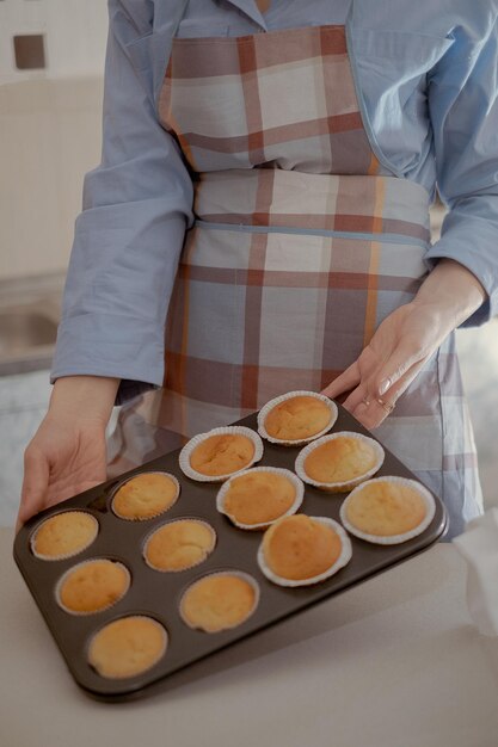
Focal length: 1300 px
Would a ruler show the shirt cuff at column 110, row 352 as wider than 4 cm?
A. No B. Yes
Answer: B
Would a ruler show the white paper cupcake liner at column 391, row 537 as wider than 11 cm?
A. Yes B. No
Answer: B
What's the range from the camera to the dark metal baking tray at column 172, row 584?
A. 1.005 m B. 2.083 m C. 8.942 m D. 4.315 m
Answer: A
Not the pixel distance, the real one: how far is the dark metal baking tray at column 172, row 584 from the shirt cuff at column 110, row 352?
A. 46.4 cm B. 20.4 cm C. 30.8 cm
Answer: C
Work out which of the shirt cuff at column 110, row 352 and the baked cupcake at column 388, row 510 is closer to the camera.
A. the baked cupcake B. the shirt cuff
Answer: A
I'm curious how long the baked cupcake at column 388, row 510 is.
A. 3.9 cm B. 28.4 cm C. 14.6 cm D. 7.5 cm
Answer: D
